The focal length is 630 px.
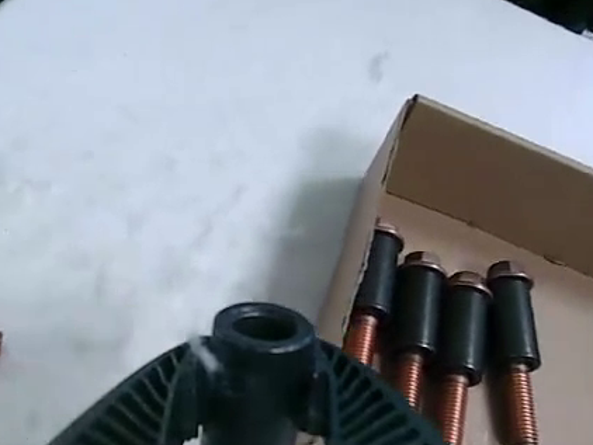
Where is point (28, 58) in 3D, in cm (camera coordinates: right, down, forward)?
(-11.5, -7.0, 27.7)

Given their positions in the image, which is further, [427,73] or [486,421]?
[427,73]

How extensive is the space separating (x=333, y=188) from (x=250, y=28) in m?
0.105

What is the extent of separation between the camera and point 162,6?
0.321 m

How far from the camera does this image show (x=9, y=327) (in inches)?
8.00

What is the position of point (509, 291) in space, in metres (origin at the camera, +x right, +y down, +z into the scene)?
(0.083, 0.027, 0.246)

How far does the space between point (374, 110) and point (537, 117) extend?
0.317 ft

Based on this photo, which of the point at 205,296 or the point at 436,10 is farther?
the point at 436,10

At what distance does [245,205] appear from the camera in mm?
259

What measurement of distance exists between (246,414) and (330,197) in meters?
0.163

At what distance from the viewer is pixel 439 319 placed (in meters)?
0.234

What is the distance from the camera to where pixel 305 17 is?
0.346 m

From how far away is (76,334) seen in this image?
0.207 meters

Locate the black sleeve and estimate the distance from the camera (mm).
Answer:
[249,435], 123 mm

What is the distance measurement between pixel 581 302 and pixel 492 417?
78 millimetres

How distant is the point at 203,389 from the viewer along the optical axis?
0.123 metres

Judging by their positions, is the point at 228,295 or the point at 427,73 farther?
the point at 427,73

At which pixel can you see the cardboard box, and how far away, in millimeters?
(527, 184), 260 millimeters

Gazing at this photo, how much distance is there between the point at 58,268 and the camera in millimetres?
220
